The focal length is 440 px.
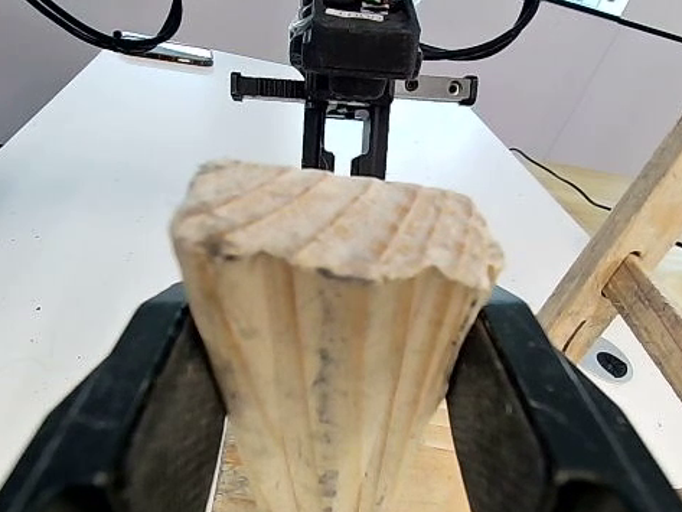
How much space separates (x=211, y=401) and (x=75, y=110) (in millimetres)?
598

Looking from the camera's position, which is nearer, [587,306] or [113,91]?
[587,306]

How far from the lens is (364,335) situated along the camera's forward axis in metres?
0.067

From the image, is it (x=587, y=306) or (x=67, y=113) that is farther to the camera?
(x=67, y=113)

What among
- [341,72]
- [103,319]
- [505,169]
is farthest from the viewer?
[505,169]

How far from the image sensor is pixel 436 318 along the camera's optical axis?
0.219 ft

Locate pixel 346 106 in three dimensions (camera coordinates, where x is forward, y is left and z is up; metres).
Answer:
(0.231, -0.003, 0.078)

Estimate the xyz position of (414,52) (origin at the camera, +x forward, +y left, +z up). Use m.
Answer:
(0.199, -0.032, 0.090)

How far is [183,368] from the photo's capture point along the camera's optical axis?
0.065m

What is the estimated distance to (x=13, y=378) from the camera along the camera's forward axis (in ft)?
0.827

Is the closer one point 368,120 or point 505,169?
point 368,120

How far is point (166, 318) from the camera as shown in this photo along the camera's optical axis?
0.066 meters

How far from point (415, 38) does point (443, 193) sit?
0.477 feet

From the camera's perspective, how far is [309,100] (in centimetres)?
22.5

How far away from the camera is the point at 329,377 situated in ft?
0.238

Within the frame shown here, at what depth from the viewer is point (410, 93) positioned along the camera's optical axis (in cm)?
24.1

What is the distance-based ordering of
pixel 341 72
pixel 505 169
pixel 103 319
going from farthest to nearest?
pixel 505 169 > pixel 103 319 > pixel 341 72

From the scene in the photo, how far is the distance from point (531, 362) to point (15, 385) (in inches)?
11.53

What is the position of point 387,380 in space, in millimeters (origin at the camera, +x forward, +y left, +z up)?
(73, -8, -21)

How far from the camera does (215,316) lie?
0.066 meters

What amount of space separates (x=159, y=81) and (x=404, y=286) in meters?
0.734

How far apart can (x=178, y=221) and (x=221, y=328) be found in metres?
0.018
